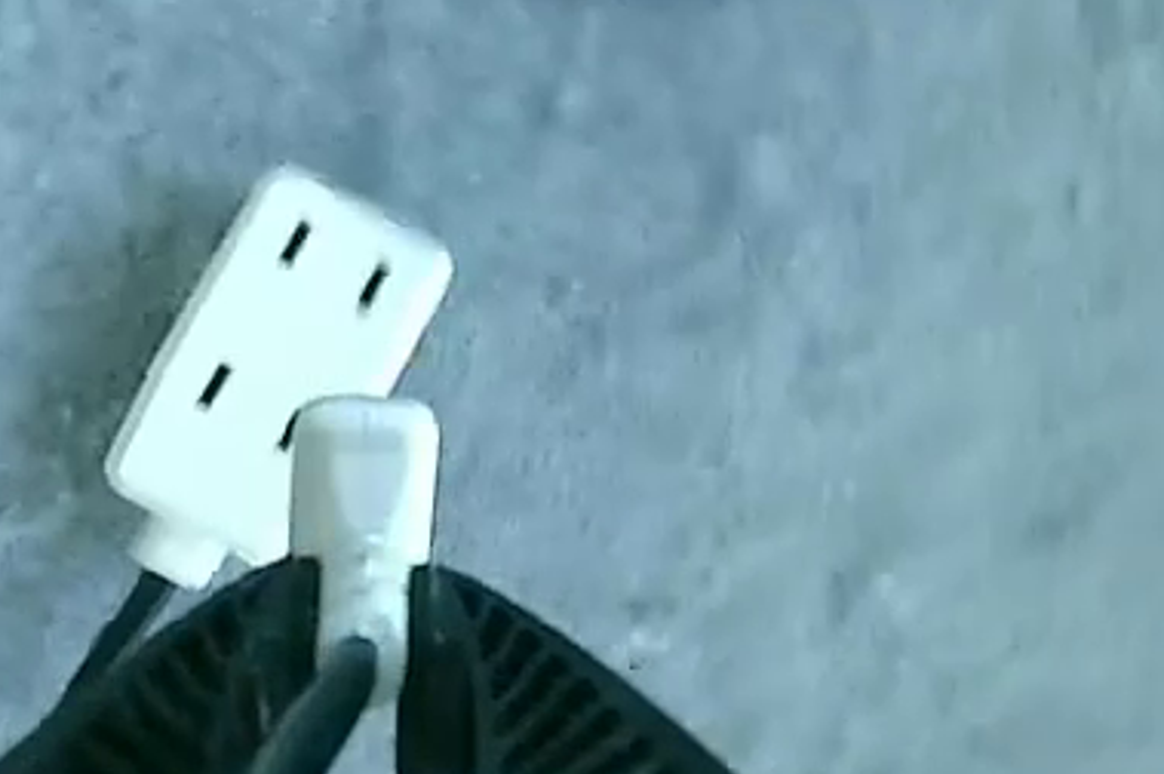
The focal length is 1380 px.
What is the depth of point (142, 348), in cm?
19.3
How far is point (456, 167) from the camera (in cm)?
20.2
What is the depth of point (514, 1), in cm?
20.2
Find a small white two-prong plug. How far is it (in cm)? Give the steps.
Pixel: (367, 449)
Edges: (294, 547), (429, 554)
Size in the image = √((429 − 294)² + (554 − 547)²) = 135 px
True size ≈ 1.3 cm
Distance = focal length × true size / size in the image = 1380 × 1.3 / 135 = 13.3 cm
